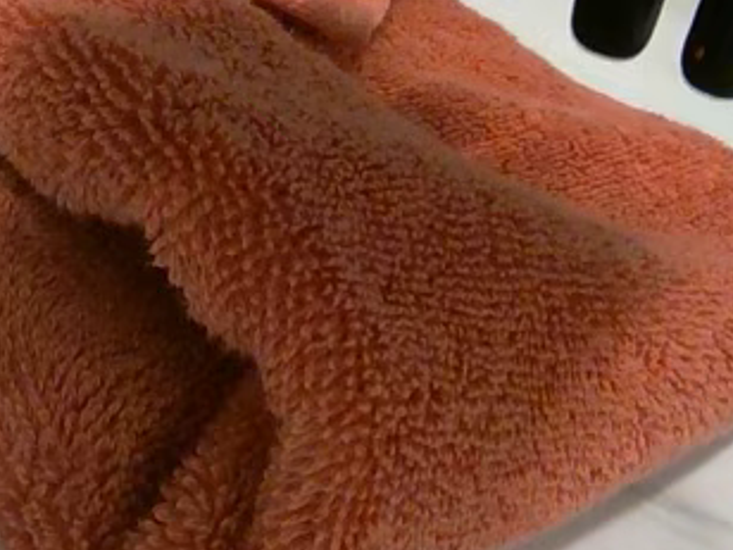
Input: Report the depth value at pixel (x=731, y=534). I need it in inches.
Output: 7.6 in
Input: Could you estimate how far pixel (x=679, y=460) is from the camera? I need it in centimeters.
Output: 20.1 cm
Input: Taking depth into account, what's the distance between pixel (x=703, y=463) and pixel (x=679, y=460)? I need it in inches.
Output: 0.3 in
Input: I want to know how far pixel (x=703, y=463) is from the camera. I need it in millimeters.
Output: 205 mm
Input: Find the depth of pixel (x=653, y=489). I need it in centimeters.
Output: 19.1 cm
